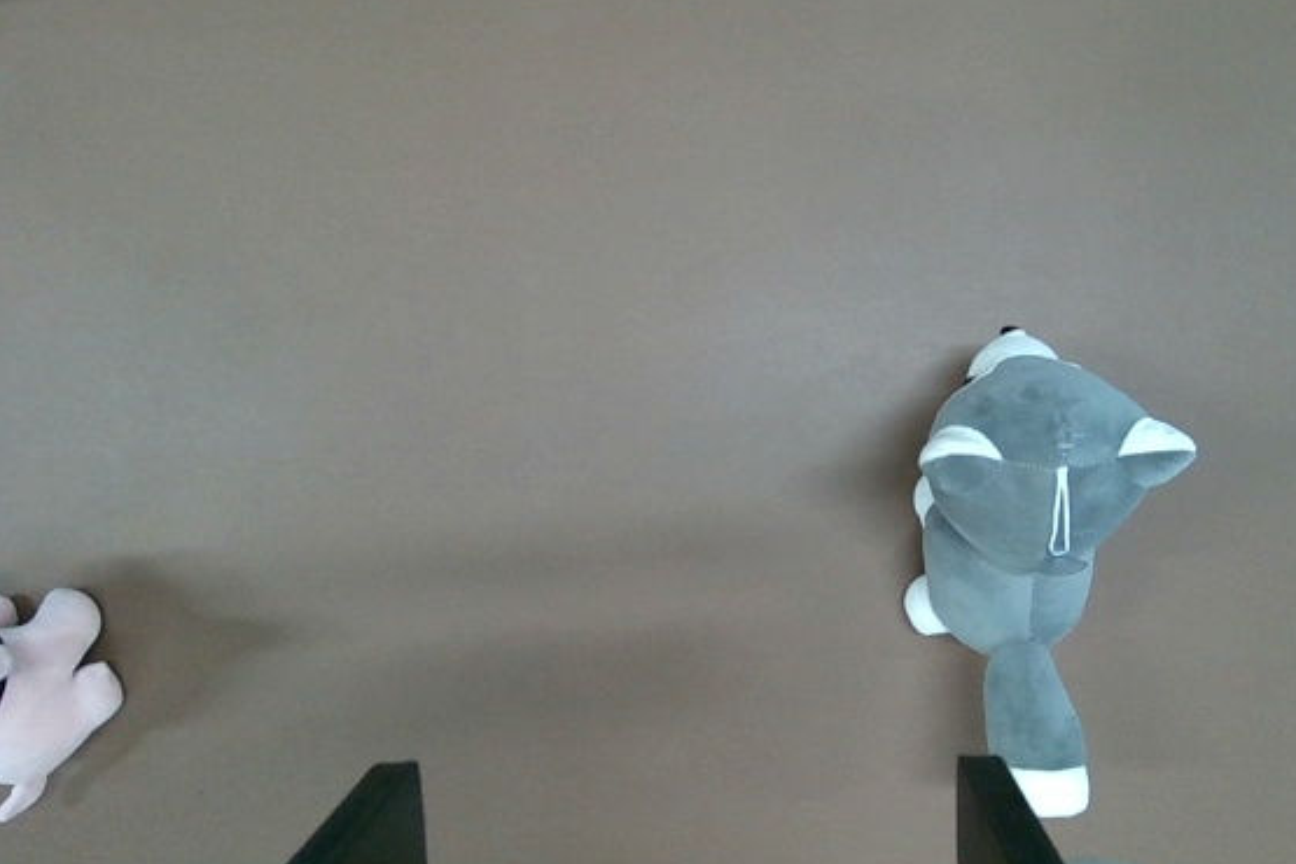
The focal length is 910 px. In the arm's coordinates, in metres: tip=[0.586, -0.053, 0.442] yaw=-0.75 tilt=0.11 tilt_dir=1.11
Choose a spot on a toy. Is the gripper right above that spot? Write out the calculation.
Toy: at (1037, 461)
Spot straight below the gripper: (751, 525)
Offset right in the picture ≈ 0.149 m
Offset up in the picture ≈ 0.046 m
Picture right, in the arm's axes = (cos(yaw), sin(yaw)) = (cos(-0.75), sin(-0.75)) = (0.732, -0.682)
Picture up, in the arm's axes = (-sin(yaw), cos(yaw)) = (0.682, 0.732)
Move = offset right × picture right + offset up × picture up = 0.149 × (0.732, -0.682) + 0.046 × (0.682, 0.732) = (0.140, -0.068) m
Target = tip + move = (0.586, -0.053) + (0.140, -0.068) = (0.726, -0.121) m
Length of the move = √(0.140² + (-0.068)²) = 0.156 m
Lined up (within 0.02 m)? 0.156 ≥ 0.02, so no
